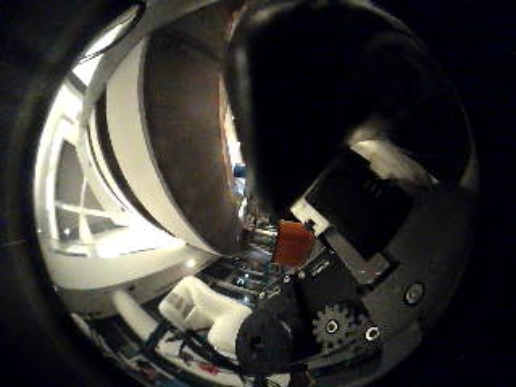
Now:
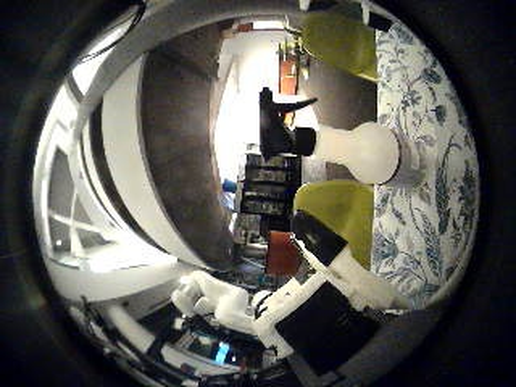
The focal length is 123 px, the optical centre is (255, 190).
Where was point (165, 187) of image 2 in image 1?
[171, 172]
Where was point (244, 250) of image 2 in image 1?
[252, 236]
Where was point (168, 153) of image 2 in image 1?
[174, 136]
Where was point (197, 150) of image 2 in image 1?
[206, 134]
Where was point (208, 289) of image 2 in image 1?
[203, 304]
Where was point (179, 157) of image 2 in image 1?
[187, 140]
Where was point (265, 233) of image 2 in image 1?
[275, 221]
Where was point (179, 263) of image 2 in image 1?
[188, 247]
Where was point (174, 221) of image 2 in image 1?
[182, 207]
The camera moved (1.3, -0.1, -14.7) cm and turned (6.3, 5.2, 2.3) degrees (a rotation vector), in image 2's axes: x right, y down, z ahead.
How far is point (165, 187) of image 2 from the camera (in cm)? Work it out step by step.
Match in image 1: (171, 172)
Lens distortion: too large to triangulate
Estimated depth ≈ 153.2 cm
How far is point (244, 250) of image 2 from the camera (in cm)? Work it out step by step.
Match in image 1: (252, 236)
Lens distortion: small
Without the rotation = (252, 236) rotated by (-6.3, -5.2, -2.3) degrees = (243, 253)
Disparity in y = 253 − 250 = 3 px, too small to triangulate
Estimated depth ≈ 543.7 cm
